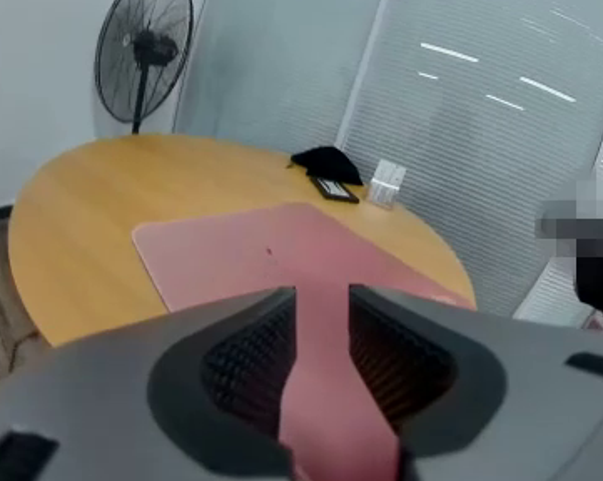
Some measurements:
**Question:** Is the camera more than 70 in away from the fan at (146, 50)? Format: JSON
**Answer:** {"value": false}

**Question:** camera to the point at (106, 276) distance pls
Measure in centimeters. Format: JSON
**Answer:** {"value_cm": 24.8}

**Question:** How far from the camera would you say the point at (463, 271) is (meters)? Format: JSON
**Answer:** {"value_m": 0.520}

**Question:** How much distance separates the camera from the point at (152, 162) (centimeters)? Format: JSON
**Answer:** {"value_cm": 52.4}

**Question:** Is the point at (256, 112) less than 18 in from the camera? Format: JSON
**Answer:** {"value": false}

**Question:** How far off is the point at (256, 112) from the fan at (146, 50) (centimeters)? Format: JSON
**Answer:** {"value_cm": 59.9}

